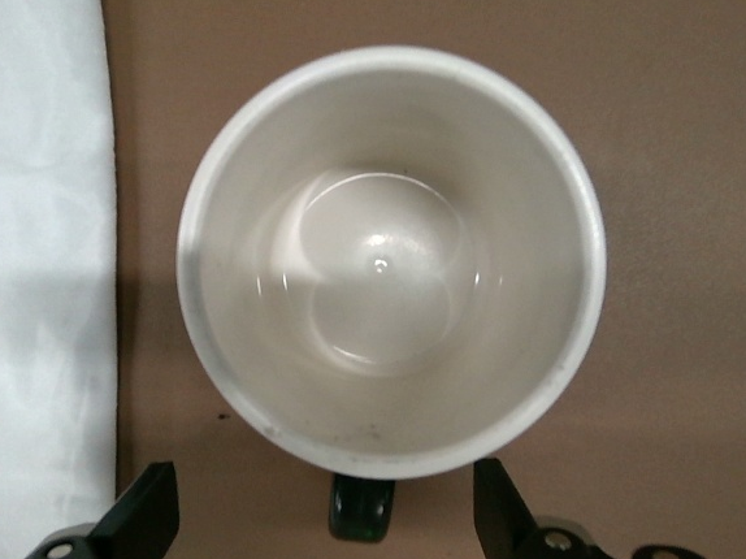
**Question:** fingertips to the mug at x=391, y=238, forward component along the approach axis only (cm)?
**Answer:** 3

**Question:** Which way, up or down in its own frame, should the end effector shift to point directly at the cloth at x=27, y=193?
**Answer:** up

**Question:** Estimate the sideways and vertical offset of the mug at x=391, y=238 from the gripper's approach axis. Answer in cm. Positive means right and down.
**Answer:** [2, -7]

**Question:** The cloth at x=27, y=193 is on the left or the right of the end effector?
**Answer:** left

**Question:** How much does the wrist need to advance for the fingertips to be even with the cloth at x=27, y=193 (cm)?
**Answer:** 4

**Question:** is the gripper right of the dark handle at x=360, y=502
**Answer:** nope

